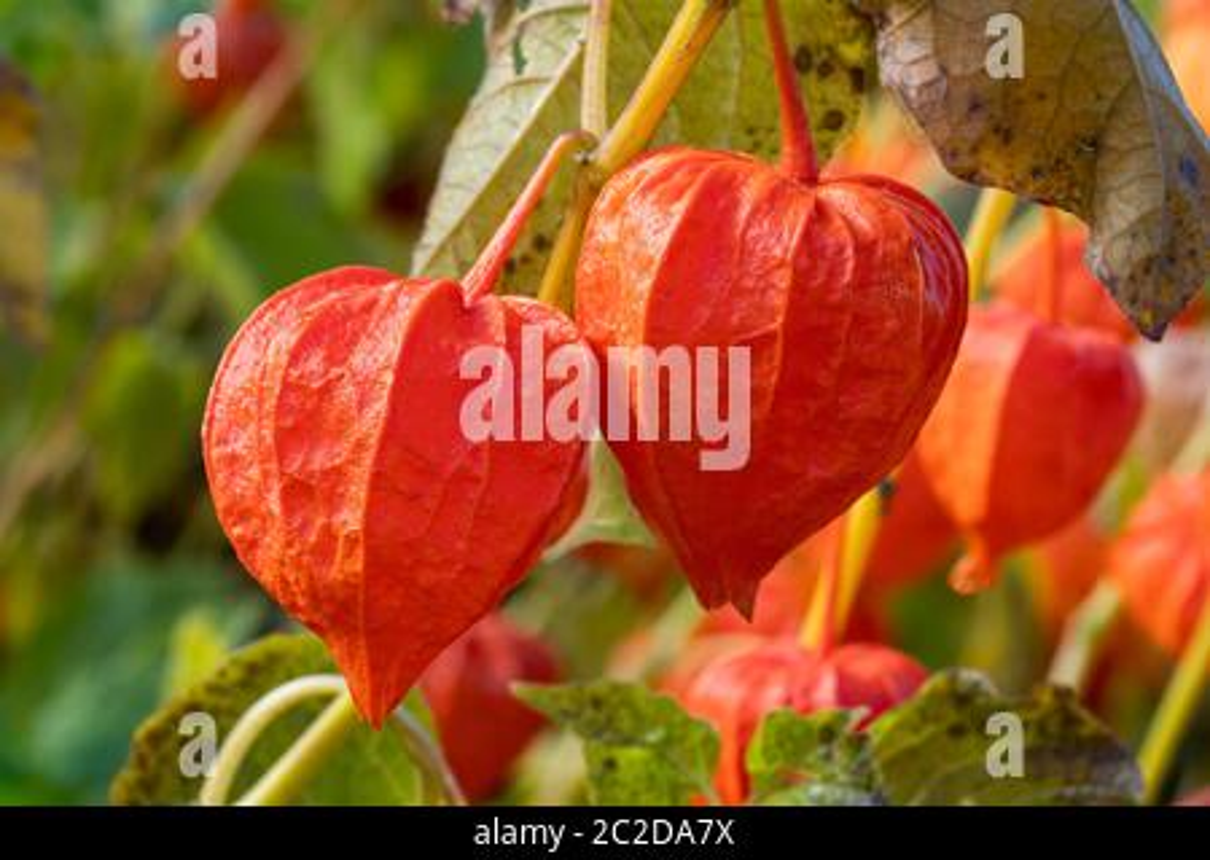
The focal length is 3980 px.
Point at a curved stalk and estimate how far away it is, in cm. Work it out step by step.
Pixel: (520, 216)
Edges: (469, 299), (574, 133)
Apparent size = √((574 − 469)² + (299 − 133)²) = 196 px
Real size ≈ 2.1 cm
Depth = focal length × real size ÷ apparent size = 3980 × 2.1 ÷ 196 = 42.6 cm
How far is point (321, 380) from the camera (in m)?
0.41
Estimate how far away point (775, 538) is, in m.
0.42
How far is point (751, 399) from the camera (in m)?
0.41
